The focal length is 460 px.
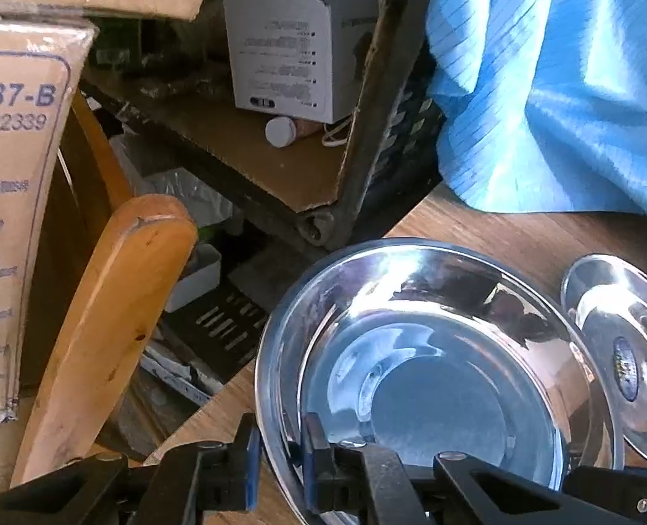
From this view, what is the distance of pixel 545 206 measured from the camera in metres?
0.34

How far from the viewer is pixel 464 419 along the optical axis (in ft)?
0.60

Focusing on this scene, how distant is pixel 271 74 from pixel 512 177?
0.20 m

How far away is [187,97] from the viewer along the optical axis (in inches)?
15.26

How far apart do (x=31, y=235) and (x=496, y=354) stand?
22.0 cm

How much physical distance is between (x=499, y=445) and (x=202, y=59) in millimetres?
412

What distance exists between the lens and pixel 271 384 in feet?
0.51

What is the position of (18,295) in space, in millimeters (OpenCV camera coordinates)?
(-152, 13, 195)

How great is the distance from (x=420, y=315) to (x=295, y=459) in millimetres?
92

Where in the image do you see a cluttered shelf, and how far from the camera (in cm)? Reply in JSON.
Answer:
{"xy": [251, 149], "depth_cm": 35.6}

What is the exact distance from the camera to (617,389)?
240mm

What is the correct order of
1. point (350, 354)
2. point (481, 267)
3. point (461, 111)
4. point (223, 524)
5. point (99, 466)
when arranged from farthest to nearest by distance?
point (461, 111) → point (481, 267) → point (350, 354) → point (223, 524) → point (99, 466)

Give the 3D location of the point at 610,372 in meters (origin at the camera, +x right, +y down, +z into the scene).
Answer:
(0.185, 0.064, 0.248)

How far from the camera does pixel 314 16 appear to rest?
0.987 ft

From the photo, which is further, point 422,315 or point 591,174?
point 591,174

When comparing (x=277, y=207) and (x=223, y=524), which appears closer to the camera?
(x=223, y=524)

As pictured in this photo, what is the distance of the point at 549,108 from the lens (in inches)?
12.40

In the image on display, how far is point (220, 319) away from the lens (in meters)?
0.68

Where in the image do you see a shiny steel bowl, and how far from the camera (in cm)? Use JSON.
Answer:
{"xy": [436, 376], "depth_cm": 19.2}
